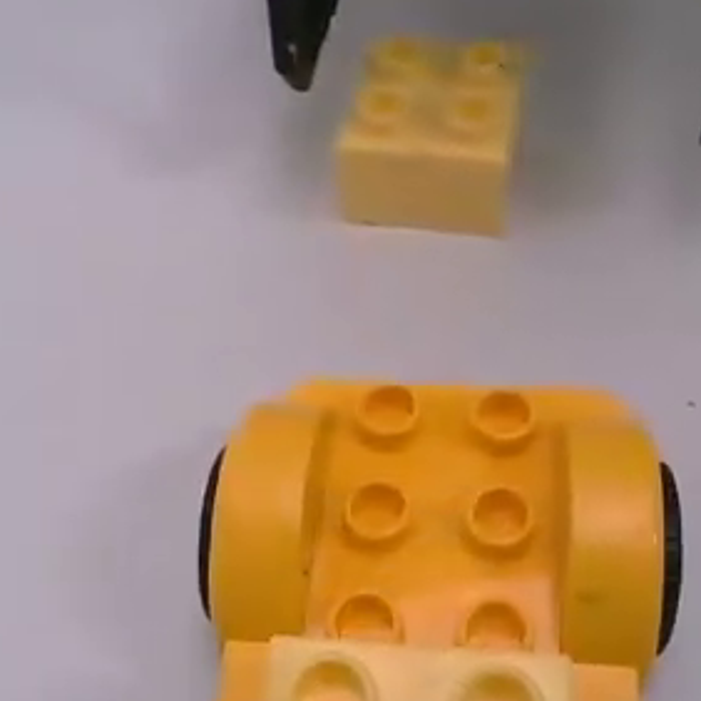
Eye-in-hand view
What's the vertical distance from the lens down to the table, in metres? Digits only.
0.137
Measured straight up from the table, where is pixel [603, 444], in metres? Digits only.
0.032
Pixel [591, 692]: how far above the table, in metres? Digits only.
0.021
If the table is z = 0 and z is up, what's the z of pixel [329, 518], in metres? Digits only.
0.023
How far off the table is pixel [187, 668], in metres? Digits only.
0.000
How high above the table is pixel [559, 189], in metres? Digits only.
0.000
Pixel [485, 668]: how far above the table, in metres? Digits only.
0.041
